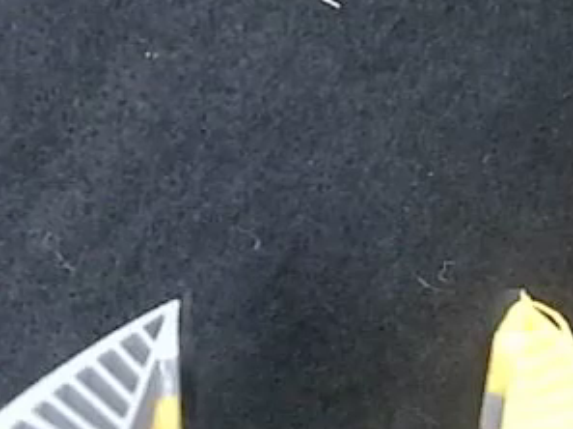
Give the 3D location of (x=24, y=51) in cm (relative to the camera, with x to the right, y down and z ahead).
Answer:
(-4.4, -2.7, 14.3)

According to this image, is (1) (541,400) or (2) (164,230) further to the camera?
(2) (164,230)

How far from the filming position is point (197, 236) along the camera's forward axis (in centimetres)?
14.8

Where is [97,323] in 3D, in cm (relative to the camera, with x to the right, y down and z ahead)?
(-3.2, 1.8, 14.7)

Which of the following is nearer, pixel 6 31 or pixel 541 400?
pixel 541 400

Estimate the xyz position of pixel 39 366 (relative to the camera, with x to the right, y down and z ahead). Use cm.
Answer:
(-4.1, 2.5, 14.6)

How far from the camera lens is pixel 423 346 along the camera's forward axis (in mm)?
154

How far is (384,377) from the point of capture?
154 mm

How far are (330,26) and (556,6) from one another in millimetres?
39

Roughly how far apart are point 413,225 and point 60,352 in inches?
2.52

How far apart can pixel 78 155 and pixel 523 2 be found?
0.081 m

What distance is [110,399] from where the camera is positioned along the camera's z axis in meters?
0.107

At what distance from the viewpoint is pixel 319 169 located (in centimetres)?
15.0

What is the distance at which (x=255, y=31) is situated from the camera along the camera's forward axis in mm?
148

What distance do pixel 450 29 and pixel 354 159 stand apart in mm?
28

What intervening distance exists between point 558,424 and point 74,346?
7.9cm

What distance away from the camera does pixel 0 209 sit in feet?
0.472

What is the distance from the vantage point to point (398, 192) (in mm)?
152

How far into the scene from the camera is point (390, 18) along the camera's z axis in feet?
0.494

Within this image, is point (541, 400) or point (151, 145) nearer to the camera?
point (541, 400)

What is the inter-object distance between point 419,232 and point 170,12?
0.186 feet
